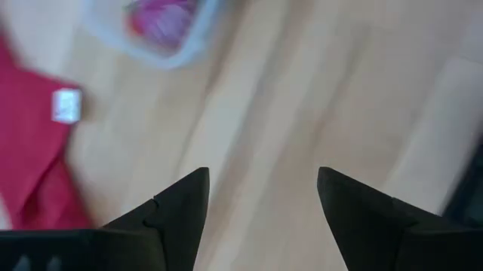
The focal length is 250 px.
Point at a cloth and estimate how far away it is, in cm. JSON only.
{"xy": [42, 202], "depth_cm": 27.5}
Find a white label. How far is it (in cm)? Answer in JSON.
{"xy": [66, 105], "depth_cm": 27.7}
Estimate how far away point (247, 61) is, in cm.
23.7
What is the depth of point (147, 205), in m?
0.070
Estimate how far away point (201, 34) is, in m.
0.248
